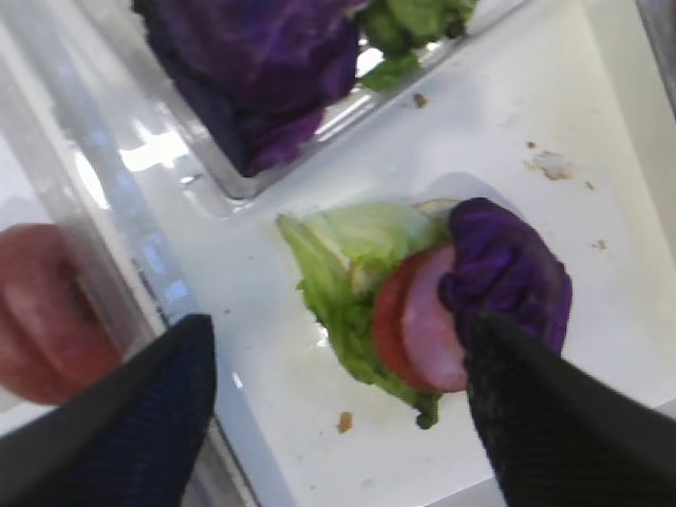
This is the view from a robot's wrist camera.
Side offset from my fingertips to the dark purple cabbage leaf at (508, 274)? No need to be exact. Close to 7 centimetres right.
Find the depth of the dark purple cabbage leaf at (508, 274). No need to be exact. 21 centimetres.
